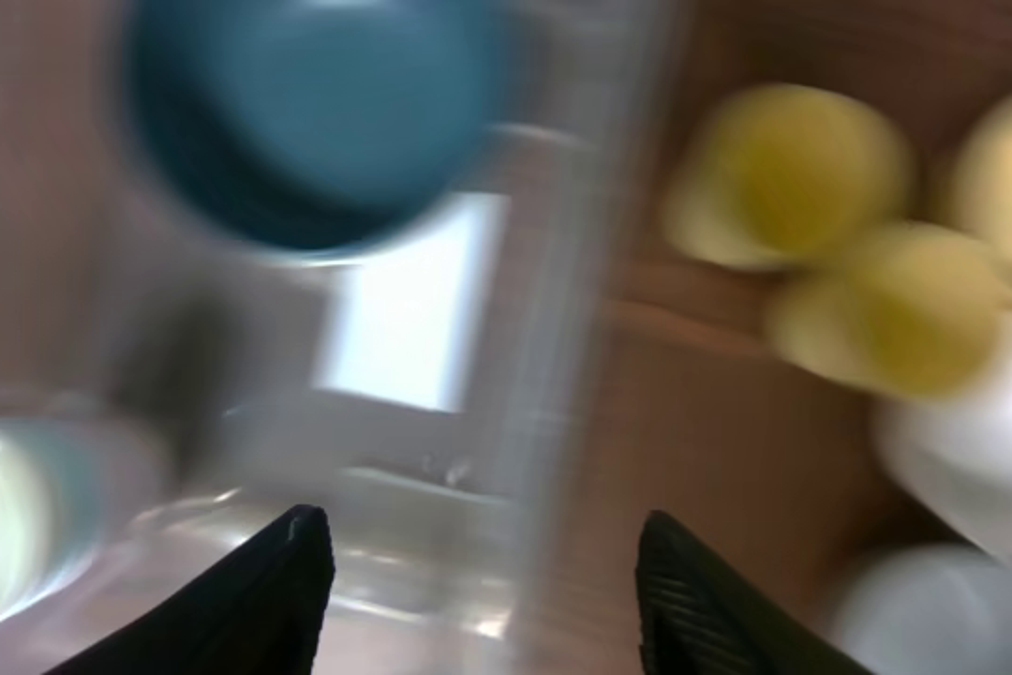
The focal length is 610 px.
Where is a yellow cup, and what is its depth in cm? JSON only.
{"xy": [791, 177], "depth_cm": 26.8}
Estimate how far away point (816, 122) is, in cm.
26.6
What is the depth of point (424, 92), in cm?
31.5
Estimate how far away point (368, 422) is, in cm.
34.1
